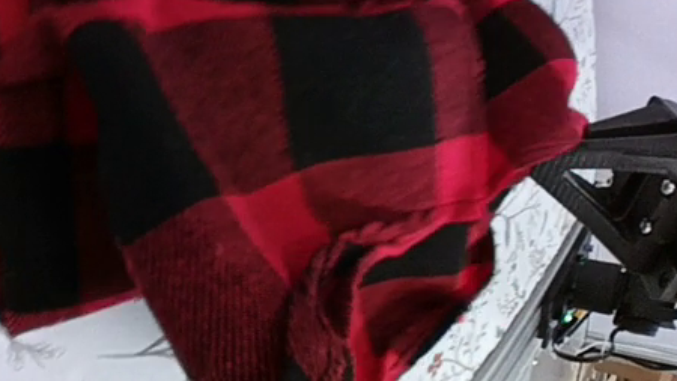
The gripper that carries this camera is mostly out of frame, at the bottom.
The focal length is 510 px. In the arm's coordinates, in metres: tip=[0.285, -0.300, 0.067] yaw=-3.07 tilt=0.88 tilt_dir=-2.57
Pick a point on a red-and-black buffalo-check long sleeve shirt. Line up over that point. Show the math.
Red-and-black buffalo-check long sleeve shirt: pixel (241, 95)
Going straight down, the gripper lands at: (140, 296)
Gap right in the image ≈ 0.009 m
Gap up in the image ≈ 0.055 m
Image right, in the arm's axes = (cos(yaw), sin(yaw)) = (cos(-3.07), sin(-3.07)) = (-0.997, -0.072)
Image up, in the arm's axes = (-sin(yaw), cos(yaw)) = (0.072, -0.997)
Move = gap right × image right + gap up × image up = 0.009 × (-0.997, -0.072) + 0.055 × (0.072, -0.997) = (-0.005, -0.055) m
New position = tip + move = (0.285, -0.300) + (-0.005, -0.055) = (0.280, -0.355) m
Length of the move = √((-0.005)² + (-0.055)²) = 0.055 m
Lined up before moving (within 0.02 m)? 0.055 ≥ 0.02, so no
